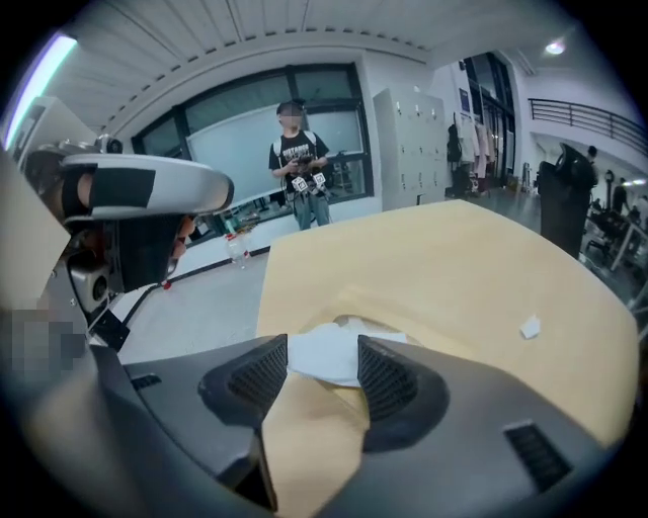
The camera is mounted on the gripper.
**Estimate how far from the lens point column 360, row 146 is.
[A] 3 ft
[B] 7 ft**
B

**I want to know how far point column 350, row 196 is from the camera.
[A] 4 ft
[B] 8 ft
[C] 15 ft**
B

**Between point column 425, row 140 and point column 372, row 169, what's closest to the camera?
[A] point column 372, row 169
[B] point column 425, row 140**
B

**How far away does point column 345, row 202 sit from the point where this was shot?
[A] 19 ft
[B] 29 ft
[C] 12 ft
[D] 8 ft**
D

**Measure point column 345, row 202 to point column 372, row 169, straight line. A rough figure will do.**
2 ft

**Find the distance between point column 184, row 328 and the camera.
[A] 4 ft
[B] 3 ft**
A

